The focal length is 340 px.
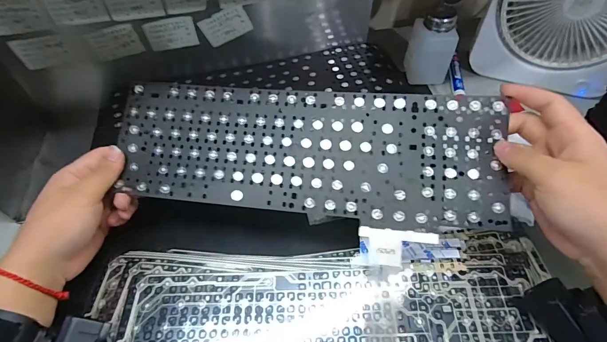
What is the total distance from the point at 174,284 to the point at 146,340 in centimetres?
5.0

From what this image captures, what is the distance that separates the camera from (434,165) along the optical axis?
30.7 centimetres

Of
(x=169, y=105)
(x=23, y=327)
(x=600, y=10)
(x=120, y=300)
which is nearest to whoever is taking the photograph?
(x=23, y=327)

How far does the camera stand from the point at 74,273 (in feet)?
1.047

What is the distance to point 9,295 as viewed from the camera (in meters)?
0.269

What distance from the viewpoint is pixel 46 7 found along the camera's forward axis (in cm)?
37.7

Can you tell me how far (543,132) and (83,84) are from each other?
1.989 ft

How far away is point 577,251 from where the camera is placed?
26.3cm

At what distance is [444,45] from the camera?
1.524 ft

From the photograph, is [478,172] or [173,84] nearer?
[478,172]

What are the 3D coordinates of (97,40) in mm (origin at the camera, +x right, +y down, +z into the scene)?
(-254, -161, 420)

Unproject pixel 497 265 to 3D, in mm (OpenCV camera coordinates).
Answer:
(183, 89, 321)

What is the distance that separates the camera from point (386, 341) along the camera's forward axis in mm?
286

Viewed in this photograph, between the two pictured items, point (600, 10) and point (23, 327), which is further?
point (600, 10)

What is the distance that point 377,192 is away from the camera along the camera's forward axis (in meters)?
0.307

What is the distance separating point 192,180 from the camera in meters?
0.329

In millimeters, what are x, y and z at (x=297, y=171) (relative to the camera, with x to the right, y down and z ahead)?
(-6, 0, 322)

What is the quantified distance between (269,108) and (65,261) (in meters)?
0.230

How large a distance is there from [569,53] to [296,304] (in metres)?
0.466

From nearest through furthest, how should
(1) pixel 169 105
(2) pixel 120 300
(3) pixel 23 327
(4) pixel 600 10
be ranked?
1. (3) pixel 23 327
2. (2) pixel 120 300
3. (1) pixel 169 105
4. (4) pixel 600 10

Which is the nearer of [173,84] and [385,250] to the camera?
[385,250]

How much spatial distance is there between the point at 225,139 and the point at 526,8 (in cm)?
41.2

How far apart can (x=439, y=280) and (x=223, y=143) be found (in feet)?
0.793
